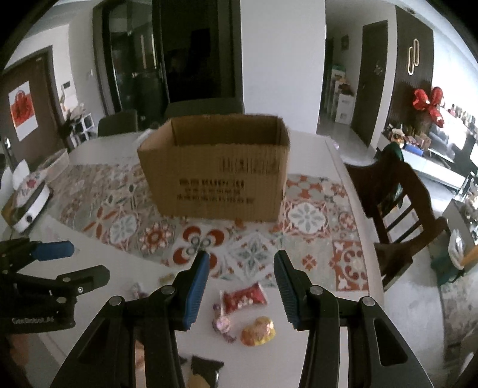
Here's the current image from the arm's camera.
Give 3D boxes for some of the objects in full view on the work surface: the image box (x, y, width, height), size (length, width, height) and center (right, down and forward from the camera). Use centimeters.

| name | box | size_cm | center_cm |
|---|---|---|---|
| yellow wrapped candy | [241, 317, 35, 29] | [4.3, 3.2, 1.7] | [2.3, 16.9, 17.7] |
| pink wrapped candy | [212, 304, 24, 39] | [5.2, 2.1, 1.6] | [-2.2, 16.2, 18.8] |
| red candy packet | [220, 282, 48, 33] | [5.9, 3.1, 1.9] | [0.4, 13.7, 21.4] |

